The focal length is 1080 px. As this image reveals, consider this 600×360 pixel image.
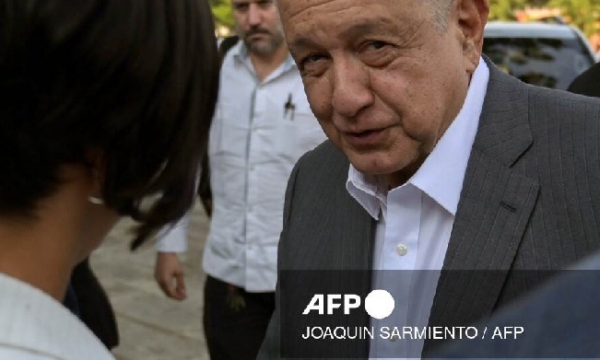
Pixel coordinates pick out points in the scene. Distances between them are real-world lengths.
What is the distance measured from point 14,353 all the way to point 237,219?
427 centimetres

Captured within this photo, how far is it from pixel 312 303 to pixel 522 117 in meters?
0.56

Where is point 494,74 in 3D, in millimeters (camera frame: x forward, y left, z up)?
(2305, -406, 223)

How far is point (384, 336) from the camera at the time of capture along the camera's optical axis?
7.04 ft

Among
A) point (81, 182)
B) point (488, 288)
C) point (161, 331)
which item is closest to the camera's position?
point (81, 182)

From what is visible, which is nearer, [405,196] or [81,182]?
[81,182]

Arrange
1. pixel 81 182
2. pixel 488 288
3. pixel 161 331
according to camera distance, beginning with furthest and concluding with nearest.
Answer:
1. pixel 161 331
2. pixel 488 288
3. pixel 81 182

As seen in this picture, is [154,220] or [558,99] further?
[558,99]

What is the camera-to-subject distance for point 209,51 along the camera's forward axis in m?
1.08

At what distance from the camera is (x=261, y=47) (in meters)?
5.32

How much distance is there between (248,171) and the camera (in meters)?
5.20

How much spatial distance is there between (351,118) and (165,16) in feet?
4.00

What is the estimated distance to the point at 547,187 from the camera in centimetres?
207

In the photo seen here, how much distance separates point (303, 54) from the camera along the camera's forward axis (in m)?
2.26

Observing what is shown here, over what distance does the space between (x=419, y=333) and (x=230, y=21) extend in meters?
15.0

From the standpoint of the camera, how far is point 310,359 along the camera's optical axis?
217 centimetres

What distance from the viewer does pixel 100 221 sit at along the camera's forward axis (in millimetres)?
1099

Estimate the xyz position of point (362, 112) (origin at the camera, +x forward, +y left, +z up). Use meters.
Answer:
(2.20, -0.13, 0.14)

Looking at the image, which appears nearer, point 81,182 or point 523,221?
point 81,182

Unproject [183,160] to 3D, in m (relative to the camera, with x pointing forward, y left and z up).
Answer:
(1.11, 0.12, 0.02)

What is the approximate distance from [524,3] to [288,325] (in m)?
22.6

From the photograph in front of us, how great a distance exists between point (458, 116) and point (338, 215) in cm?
33

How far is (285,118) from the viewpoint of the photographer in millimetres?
5132
